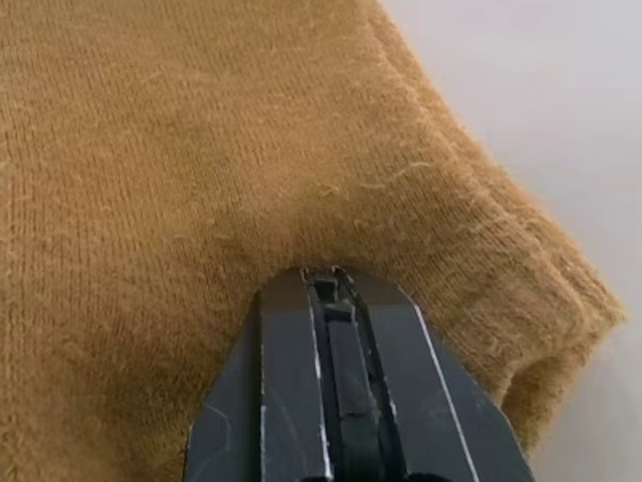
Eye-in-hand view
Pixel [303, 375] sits 7 cm from the camera.
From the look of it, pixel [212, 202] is 10 cm from the camera.
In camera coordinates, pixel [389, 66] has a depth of 11 cm.
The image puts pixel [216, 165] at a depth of 10 cm.
